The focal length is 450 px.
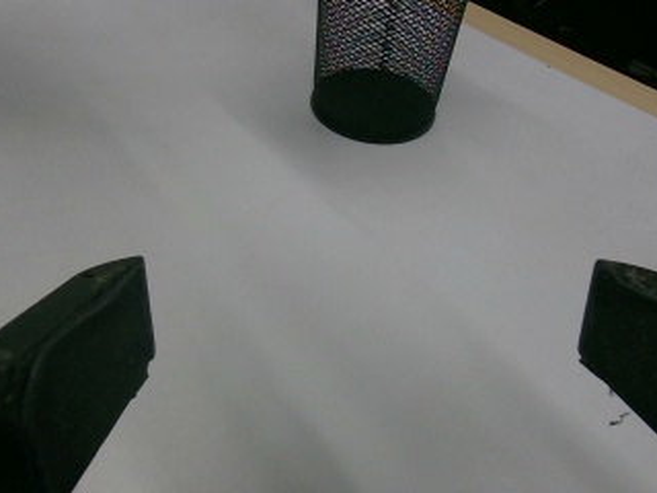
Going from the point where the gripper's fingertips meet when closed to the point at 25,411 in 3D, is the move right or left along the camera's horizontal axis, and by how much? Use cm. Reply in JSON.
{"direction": "left", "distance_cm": 4.5}

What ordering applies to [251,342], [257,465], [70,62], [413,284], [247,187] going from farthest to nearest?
[70,62] > [247,187] > [413,284] > [251,342] > [257,465]

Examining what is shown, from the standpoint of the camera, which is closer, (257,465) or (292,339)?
(257,465)

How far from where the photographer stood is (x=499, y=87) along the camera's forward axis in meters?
0.326

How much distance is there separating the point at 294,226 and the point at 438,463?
0.121 metres

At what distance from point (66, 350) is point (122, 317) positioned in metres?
0.014

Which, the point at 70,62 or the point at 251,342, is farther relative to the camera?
the point at 70,62

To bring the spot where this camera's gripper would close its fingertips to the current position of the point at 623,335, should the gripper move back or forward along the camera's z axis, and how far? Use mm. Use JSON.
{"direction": "back", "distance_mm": 29}

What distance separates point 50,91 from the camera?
0.281m

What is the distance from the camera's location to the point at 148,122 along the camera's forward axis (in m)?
0.268

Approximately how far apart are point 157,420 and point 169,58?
261 mm

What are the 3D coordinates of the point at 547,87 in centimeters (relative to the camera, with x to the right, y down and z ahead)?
(16.3, -11.9, 33.1)

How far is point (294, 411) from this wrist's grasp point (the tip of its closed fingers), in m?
0.074

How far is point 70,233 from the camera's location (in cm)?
20.7

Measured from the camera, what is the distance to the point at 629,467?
15.7cm

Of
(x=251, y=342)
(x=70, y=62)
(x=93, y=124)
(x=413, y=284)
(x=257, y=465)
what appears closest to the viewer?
(x=257, y=465)

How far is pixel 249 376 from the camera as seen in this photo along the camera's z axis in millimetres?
168

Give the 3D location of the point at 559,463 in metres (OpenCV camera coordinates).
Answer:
(0.081, 0.076, 0.156)

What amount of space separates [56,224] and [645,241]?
0.971 ft

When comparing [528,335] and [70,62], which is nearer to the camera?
[528,335]

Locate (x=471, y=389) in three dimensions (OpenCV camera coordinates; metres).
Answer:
(0.055, 0.055, 0.172)

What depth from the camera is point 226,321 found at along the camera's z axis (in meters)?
0.183

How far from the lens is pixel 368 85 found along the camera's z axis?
246 millimetres

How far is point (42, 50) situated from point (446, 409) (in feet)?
1.147

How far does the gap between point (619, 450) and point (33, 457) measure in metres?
0.183

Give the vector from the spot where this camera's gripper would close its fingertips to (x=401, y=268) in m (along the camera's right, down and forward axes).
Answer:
(0.025, 0.002, 0.096)

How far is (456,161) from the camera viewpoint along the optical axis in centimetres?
26.6
